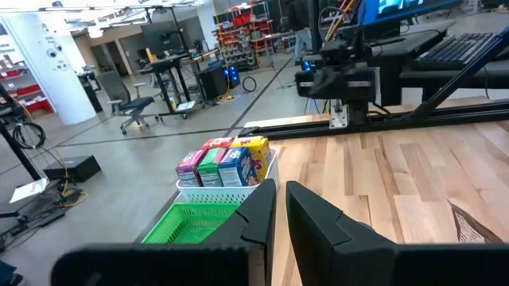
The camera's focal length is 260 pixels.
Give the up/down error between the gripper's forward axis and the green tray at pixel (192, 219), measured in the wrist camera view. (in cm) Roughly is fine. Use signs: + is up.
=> -25
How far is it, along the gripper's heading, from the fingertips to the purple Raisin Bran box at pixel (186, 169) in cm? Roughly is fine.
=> 34
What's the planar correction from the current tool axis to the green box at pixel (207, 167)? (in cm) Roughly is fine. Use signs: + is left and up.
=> +10, -14
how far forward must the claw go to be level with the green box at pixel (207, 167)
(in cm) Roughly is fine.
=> 33
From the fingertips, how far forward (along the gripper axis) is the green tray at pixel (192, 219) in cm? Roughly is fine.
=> 32
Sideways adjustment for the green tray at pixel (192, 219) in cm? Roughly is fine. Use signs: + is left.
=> +14
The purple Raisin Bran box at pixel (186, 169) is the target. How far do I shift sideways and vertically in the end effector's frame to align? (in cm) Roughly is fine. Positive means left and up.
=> +14, -15
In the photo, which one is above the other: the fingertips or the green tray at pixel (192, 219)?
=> the fingertips
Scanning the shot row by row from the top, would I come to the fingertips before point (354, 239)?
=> yes
